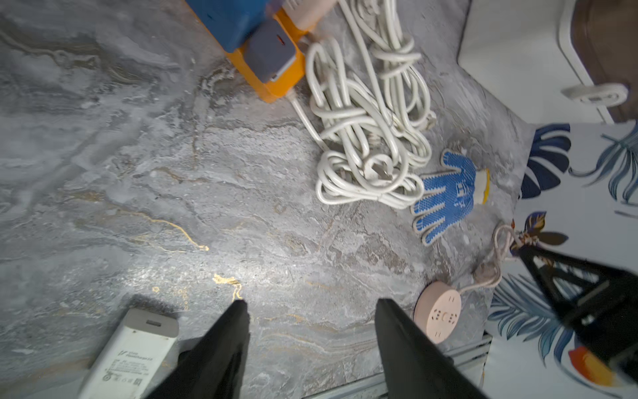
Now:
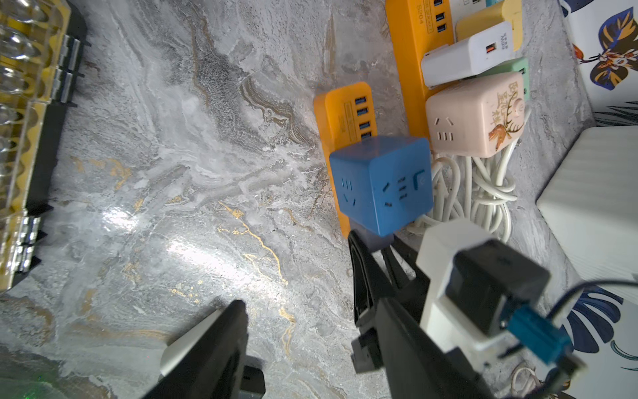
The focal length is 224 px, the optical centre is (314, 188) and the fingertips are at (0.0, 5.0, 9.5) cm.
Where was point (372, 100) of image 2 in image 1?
out of view
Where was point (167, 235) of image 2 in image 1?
[6, 256]
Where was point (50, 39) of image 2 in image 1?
out of view
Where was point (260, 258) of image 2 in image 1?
[157, 235]
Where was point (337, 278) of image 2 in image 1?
[266, 220]
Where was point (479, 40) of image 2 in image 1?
out of view
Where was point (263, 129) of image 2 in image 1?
[67, 81]
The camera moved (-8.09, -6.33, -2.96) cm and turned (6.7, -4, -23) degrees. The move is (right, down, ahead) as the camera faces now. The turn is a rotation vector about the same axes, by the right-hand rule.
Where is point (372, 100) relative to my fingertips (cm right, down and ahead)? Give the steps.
In image 1: out of view, so can't triangulate
Depth by eye ≈ 20.8 cm
Right of the camera ≈ 5.4 cm
Down from the camera ≈ -7.7 cm
From the fingertips = (right, down, depth) − fingertips = (5.4, -7.7, 20.8) − (0.0, 5.0, 9.5) = (5.4, -12.7, 11.3) cm
Between the fingers? no
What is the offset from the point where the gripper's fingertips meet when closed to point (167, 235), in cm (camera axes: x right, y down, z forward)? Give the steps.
In image 1: (6, 256)
Lens distortion: small
With the camera's turn undone = (6, 256) rotated by (-6.7, 4, 23) degrees = (38, 162)
Disparity in x = 38 − 167 = -129 px
Pixels from centre = 38 − 314 = -276 px
Depth = (focal length × move right − pixels from centre × move ahead) ÷ disparity = (224 × (-8.09) − (-276) × (-2.96)) ÷ (-129) = (-1812.16 − 816.96) ÷ (-129) = -2629.12 ÷ (-129) = 20.4 cm
Right of the camera ≈ -13.4 cm
Down from the camera ≈ 4.0 cm
From the fingertips = (right, down, depth) − fingertips = (-13.4, 4.0, 20.4) − (0.0, 5.0, 9.5) = (-13.4, -1.0, 10.9) cm
Between the fingers? no
